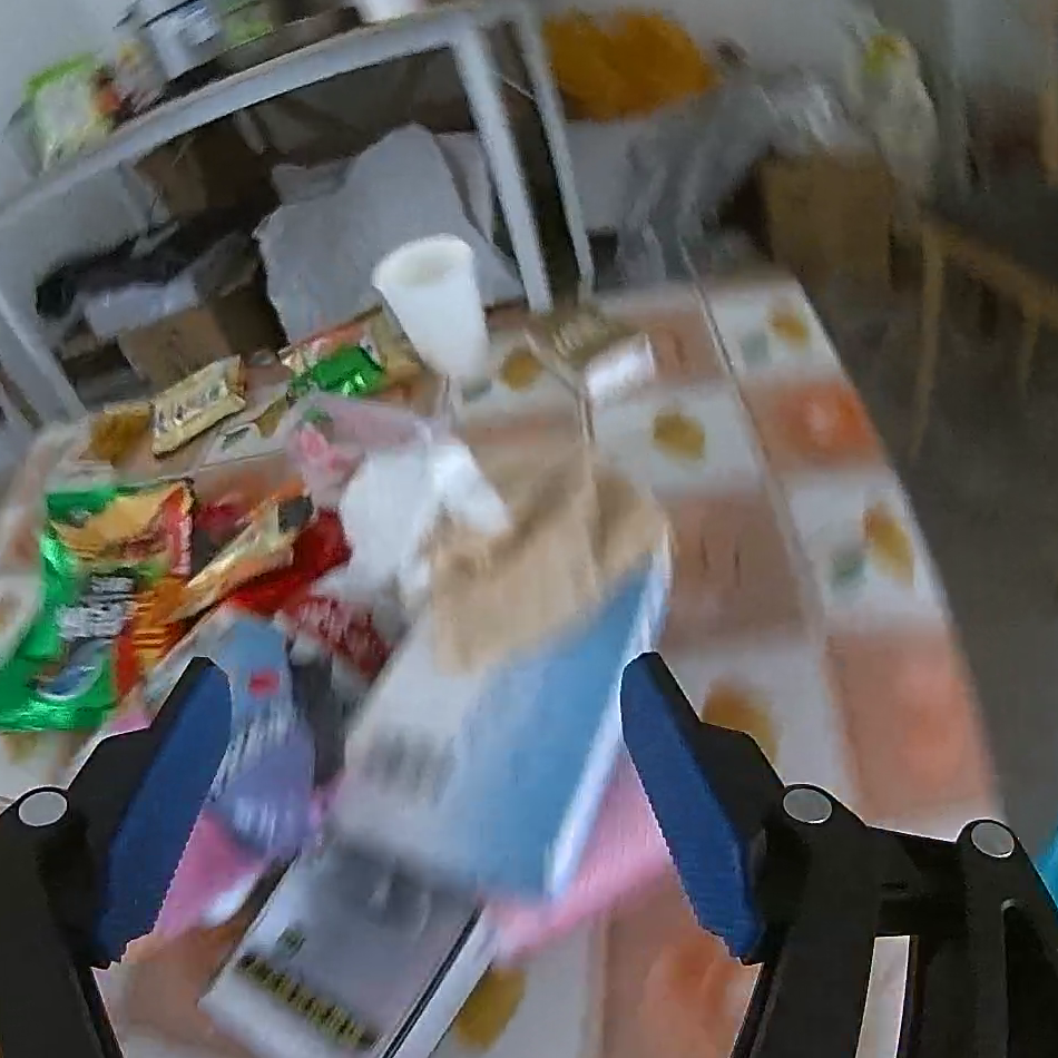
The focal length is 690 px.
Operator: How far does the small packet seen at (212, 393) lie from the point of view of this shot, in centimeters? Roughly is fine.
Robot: approx. 58cm
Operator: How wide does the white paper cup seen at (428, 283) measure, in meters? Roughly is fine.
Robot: approx. 0.06m
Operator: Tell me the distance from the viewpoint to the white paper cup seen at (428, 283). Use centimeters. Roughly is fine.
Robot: approx. 49cm
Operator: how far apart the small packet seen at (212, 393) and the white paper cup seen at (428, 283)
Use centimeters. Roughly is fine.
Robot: approx. 22cm
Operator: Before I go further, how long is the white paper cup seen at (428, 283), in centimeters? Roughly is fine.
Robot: approx. 11cm
